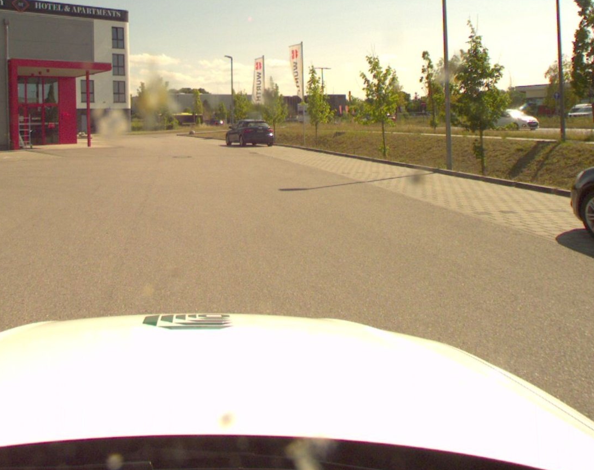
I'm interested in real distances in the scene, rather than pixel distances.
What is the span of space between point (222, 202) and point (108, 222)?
8.06ft

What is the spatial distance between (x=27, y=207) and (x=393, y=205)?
6.21 meters

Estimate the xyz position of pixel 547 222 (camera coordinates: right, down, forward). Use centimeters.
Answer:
(325, -25, 824)

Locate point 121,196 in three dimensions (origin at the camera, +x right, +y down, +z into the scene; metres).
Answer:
(-3.42, -0.67, 10.04)

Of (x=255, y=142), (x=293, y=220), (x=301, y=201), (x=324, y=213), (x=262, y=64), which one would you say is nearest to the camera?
(x=293, y=220)

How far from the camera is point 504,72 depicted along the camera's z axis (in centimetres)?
2050

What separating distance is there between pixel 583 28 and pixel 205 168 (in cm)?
2042

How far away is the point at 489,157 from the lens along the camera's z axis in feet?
81.9

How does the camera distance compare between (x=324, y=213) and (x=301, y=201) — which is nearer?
(x=324, y=213)

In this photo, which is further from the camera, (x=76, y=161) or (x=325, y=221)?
(x=76, y=161)

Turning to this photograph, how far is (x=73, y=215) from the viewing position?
796cm

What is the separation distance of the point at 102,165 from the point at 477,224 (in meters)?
11.9

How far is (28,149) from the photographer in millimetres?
22828

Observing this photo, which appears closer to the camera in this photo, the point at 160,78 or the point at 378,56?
the point at 378,56

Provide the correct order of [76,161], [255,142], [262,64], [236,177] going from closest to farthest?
[236,177] → [76,161] → [255,142] → [262,64]

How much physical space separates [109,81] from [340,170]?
4967 cm

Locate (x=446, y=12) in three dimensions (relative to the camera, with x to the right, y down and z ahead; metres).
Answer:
(4.00, -5.90, 14.67)

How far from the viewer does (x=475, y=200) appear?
10.1 metres

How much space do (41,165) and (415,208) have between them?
41.2 feet

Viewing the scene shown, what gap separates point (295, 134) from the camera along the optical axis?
43956 mm

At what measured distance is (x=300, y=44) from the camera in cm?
3664

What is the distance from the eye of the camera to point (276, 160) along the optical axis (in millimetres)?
18448

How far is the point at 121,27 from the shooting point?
5676 centimetres
